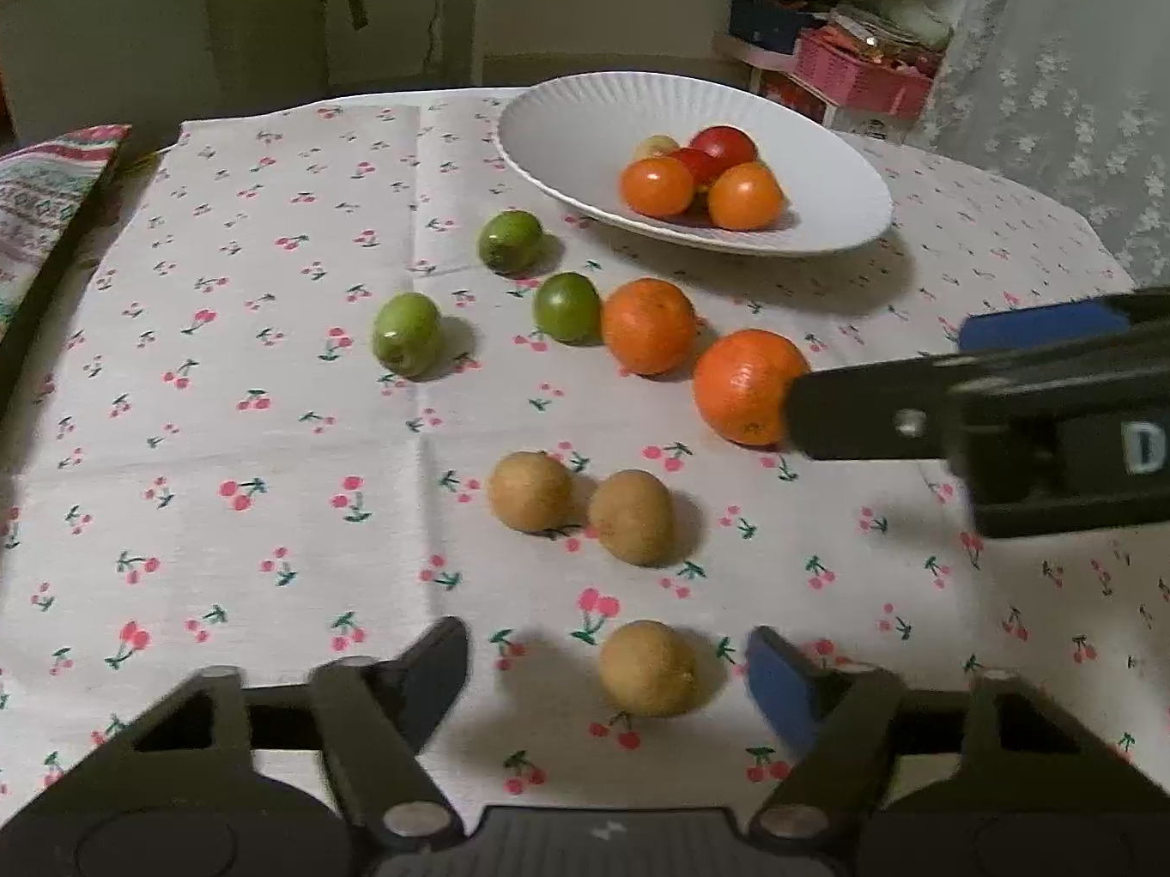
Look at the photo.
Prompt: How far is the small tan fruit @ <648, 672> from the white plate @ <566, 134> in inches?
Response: 11.4 inches

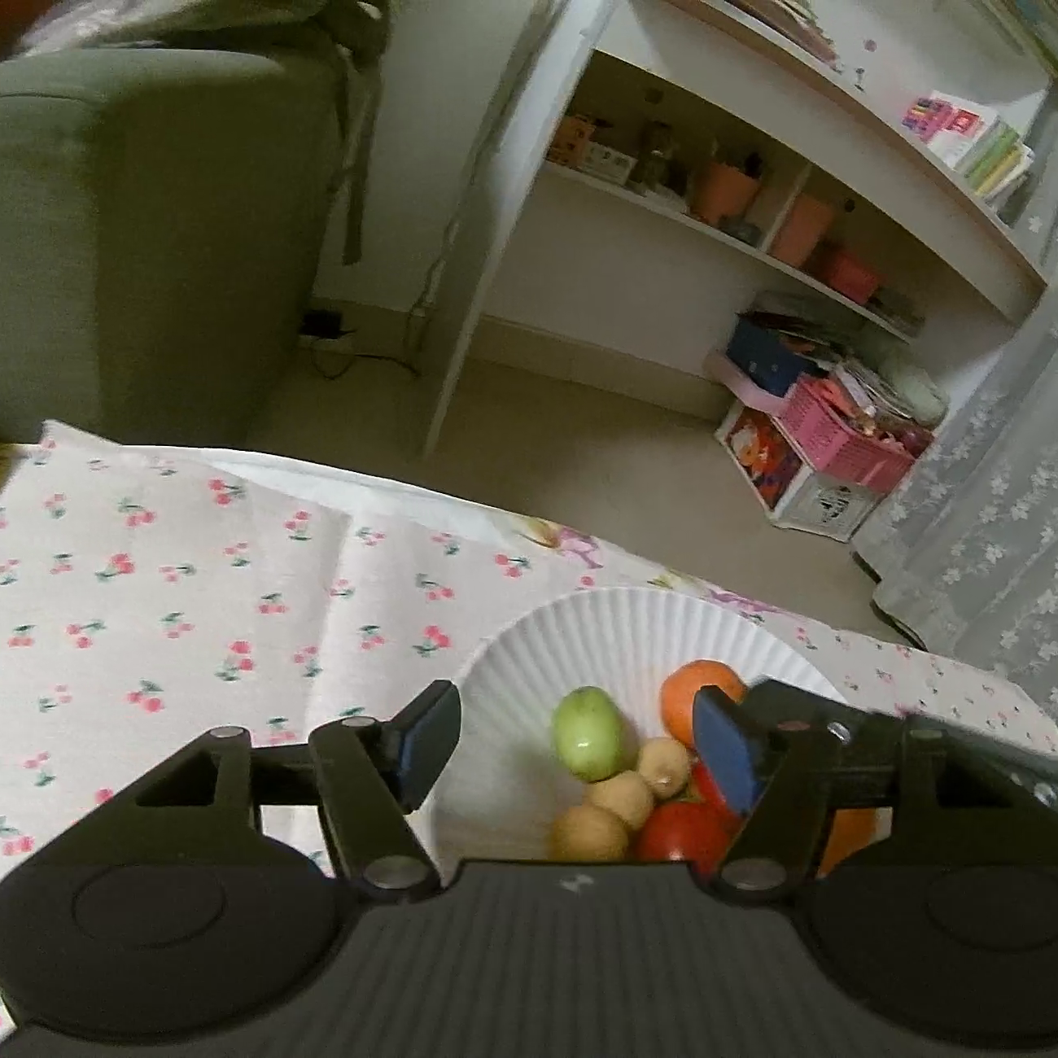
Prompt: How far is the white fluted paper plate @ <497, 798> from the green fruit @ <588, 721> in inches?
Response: 1.6 inches

